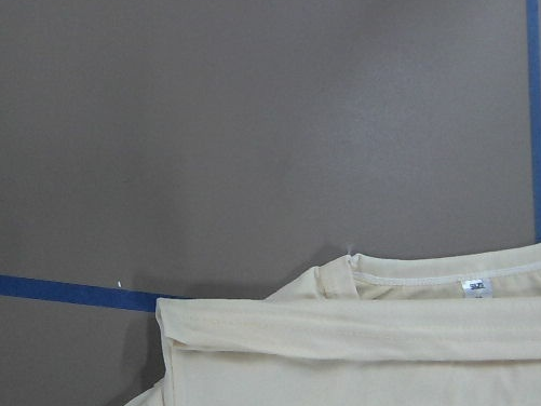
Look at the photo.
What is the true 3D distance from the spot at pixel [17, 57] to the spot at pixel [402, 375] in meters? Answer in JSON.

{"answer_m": 0.283}

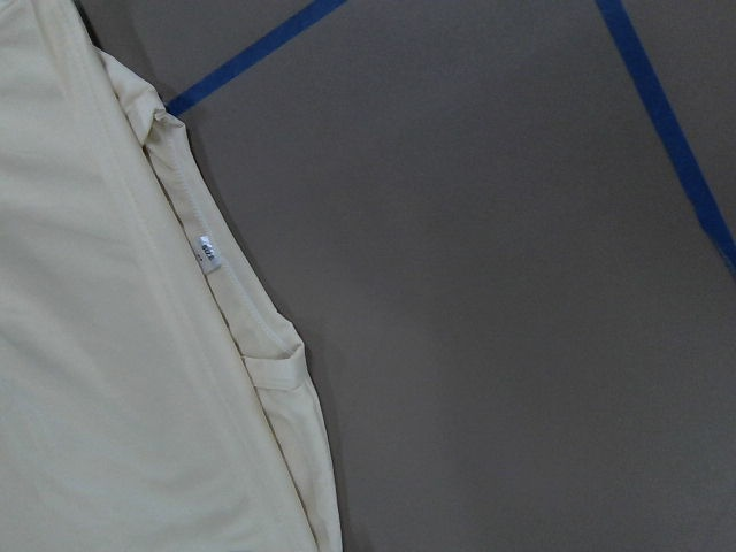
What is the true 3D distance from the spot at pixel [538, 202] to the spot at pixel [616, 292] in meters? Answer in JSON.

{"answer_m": 0.060}

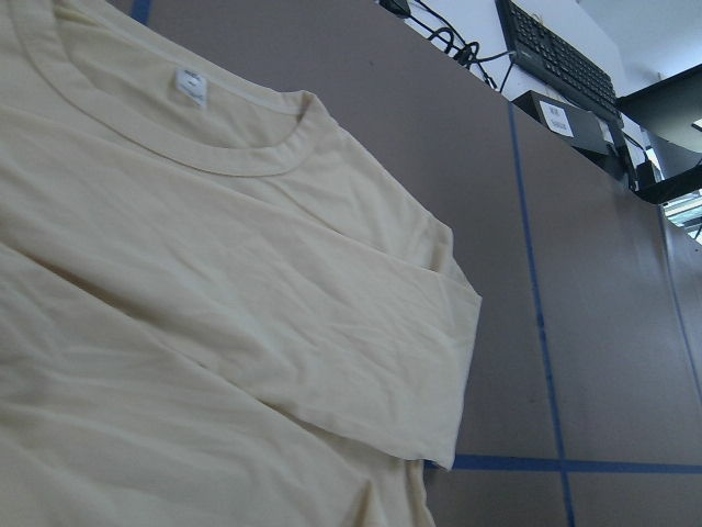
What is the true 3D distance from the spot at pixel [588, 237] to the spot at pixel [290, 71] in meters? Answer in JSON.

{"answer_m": 0.437}

